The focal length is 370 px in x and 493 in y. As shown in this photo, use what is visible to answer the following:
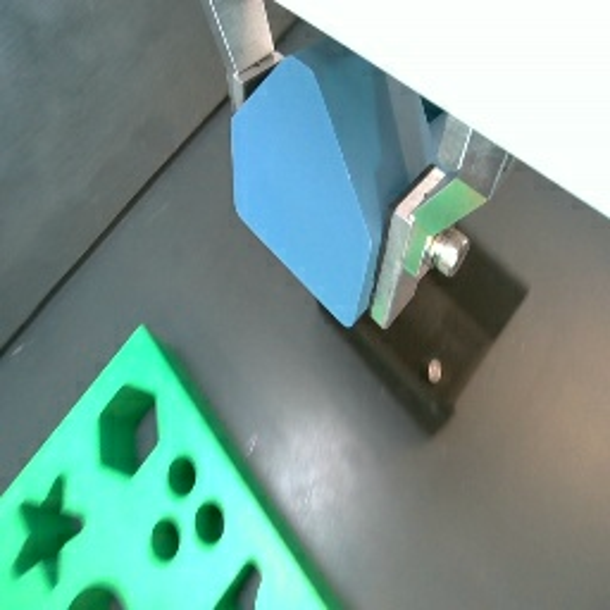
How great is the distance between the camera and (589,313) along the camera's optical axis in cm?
29.1

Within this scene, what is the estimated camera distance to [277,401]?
31.3cm

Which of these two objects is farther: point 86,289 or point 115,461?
point 86,289

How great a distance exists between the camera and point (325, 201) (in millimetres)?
122

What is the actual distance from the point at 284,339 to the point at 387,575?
0.157 metres

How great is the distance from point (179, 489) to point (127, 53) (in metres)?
0.311

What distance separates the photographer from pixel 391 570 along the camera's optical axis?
265 millimetres

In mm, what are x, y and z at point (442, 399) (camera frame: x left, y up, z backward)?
(-110, -53, -284)

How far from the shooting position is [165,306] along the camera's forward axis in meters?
0.355

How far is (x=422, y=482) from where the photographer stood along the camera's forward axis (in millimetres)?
278

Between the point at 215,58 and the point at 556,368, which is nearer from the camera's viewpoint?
the point at 556,368

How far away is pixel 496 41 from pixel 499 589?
0.921ft

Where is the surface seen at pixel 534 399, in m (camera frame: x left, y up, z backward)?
(-0.180, -0.052, -0.281)

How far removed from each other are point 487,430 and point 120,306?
335mm

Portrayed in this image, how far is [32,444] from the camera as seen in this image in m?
0.339

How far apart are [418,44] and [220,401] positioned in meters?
0.284

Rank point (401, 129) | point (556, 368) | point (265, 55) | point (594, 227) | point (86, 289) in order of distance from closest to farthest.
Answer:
point (401, 129), point (265, 55), point (556, 368), point (594, 227), point (86, 289)

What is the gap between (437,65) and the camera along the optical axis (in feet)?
0.226

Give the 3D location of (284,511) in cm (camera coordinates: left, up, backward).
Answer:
(1.0, -11.8, -28.8)

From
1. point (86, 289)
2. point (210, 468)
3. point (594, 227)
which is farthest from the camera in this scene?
point (86, 289)

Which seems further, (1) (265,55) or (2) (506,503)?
(2) (506,503)

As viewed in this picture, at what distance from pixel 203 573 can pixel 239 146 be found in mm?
202

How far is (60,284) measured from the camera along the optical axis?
1.244 ft
